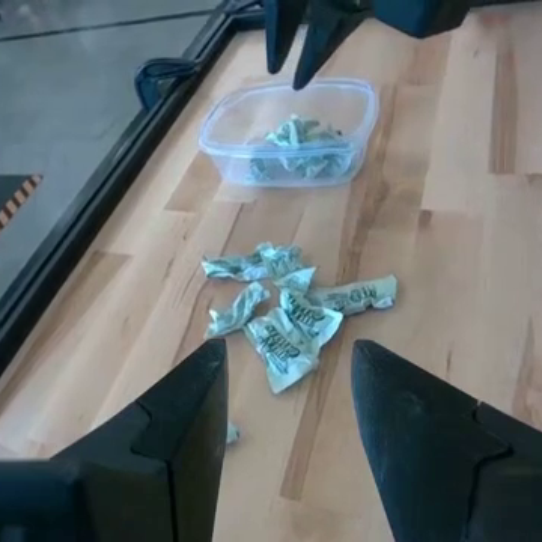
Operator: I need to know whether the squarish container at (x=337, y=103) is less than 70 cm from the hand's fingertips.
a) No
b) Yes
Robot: b
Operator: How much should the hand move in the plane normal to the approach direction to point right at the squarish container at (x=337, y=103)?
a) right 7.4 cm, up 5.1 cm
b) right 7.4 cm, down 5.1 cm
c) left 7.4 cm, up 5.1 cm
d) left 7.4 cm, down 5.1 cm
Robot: a
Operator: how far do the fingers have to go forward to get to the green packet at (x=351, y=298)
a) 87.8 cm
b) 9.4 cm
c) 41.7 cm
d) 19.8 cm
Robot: d
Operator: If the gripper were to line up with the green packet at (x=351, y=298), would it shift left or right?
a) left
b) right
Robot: b
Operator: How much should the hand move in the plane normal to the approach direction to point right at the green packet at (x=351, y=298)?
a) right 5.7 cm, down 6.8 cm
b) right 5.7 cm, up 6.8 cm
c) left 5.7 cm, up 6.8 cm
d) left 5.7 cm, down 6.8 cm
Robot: a
